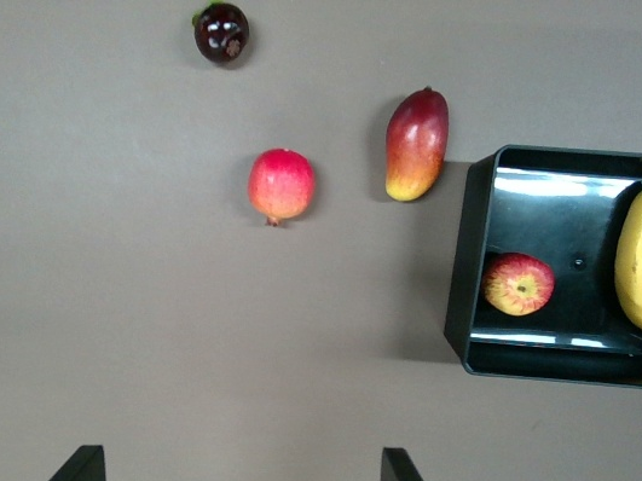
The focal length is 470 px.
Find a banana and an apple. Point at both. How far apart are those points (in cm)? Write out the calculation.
Banana: at (636, 260), depth ~ 53.6 cm
Apple: at (519, 283), depth ~ 51.6 cm
Offset across the image ~ 15.0 cm
Depth offset = 53.6 - 51.6 = 2.0 cm
Total distance = sqrt(offset across the image**2 + depth offset**2) = sqrt(15.0**2 + 2.0**2) = 15.1 cm
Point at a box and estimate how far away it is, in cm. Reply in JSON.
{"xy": [468, 296], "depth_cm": 51.2}
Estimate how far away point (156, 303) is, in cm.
61.7
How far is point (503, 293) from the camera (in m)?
0.523
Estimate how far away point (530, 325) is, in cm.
59.5
